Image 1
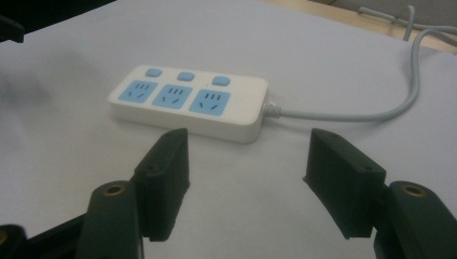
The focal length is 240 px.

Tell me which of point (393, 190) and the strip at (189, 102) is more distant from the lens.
the strip at (189, 102)
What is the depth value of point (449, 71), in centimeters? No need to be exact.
28 cm
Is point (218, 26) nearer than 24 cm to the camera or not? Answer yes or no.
no
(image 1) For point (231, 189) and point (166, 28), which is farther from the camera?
point (166, 28)
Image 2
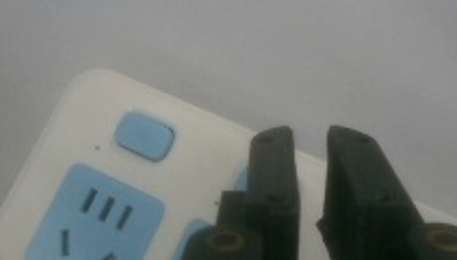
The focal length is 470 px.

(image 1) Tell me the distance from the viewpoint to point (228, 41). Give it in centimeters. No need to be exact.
36 cm
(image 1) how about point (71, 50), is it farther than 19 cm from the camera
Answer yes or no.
yes
